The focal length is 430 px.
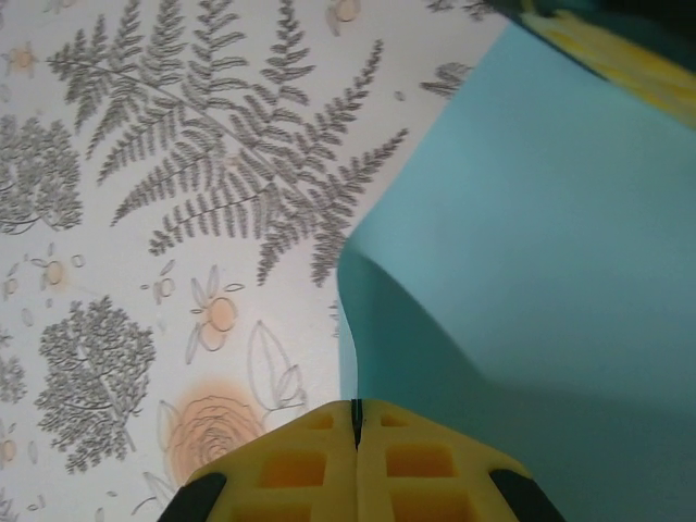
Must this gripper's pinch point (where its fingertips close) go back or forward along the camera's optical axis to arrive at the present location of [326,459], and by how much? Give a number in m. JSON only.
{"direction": "back", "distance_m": 0.025}

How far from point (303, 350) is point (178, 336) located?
1.82 inches

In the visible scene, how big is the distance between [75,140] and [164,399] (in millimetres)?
107

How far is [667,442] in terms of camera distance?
0.090 metres

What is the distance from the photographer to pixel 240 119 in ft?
0.449

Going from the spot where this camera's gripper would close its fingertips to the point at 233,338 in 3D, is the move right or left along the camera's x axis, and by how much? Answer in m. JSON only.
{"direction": "left", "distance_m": 0.038}

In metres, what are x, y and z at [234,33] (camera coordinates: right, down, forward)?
(-0.039, -0.076, 0.141)

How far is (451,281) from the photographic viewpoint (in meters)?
0.110

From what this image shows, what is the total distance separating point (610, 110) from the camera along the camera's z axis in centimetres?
9.5

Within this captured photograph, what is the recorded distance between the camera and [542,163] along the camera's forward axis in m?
0.101

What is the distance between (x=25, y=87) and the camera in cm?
17.9

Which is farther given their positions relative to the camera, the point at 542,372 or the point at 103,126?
the point at 103,126

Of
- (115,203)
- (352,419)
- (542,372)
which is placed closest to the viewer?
(352,419)

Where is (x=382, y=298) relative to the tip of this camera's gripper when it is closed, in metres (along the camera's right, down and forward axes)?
(0.007, -0.025, 0.023)

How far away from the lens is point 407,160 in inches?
4.54

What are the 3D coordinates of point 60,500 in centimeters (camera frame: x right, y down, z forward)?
(-10.6, 8.8, 15.3)

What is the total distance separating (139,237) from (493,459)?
0.133 metres

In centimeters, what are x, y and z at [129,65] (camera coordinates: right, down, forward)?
(-8.3, -7.3, 15.8)

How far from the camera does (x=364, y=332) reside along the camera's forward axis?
0.386ft

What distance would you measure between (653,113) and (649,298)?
0.040 meters

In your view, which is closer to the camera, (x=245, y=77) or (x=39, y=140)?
(x=245, y=77)

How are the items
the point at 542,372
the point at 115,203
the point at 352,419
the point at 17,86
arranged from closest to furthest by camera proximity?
1. the point at 352,419
2. the point at 542,372
3. the point at 115,203
4. the point at 17,86

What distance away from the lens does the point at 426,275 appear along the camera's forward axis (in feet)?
0.367

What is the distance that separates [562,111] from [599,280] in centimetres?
4.0

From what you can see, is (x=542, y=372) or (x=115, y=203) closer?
(x=542, y=372)

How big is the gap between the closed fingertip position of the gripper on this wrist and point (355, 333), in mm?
29
